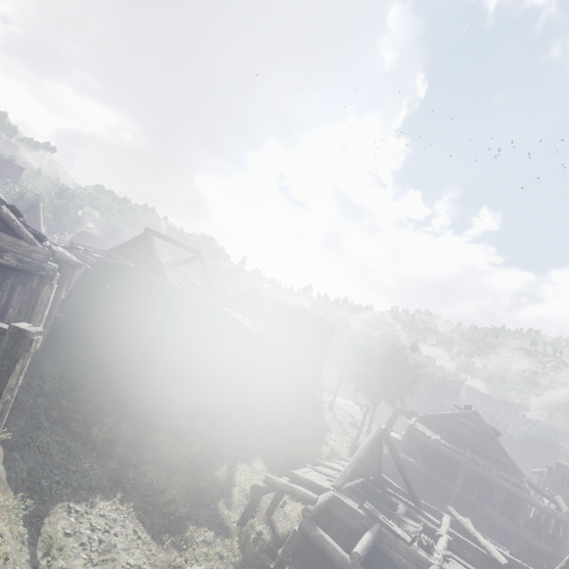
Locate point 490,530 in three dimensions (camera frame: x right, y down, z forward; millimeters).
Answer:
(16259, 19484, 25681)

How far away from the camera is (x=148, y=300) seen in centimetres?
1947

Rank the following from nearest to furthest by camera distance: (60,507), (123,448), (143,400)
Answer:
(60,507) < (123,448) < (143,400)

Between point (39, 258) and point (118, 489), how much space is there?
923 centimetres

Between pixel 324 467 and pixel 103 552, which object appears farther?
pixel 324 467

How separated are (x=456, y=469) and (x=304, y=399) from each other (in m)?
15.9

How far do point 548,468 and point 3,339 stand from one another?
156ft

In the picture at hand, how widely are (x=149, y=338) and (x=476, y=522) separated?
96.7ft

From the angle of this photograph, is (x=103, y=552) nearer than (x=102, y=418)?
Yes

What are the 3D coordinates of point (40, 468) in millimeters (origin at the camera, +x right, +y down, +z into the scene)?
(-8429, 6366, 10765)

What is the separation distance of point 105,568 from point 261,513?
8156mm

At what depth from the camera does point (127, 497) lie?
12.0m

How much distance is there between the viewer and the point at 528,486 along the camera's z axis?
2488 centimetres

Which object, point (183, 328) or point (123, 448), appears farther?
point (183, 328)

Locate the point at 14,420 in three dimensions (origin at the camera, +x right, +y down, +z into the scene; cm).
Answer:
(-936, 472, 1072)

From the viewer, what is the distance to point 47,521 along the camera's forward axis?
31.1 ft

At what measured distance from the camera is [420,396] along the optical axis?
73830mm

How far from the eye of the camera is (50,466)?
36.7ft

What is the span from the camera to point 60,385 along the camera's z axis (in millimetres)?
14910

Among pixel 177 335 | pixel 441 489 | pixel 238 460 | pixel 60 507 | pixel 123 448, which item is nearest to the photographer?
pixel 60 507

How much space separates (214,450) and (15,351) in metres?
16.7

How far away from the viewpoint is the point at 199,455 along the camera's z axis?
667 inches

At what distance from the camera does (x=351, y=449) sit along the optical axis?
98.8 feet
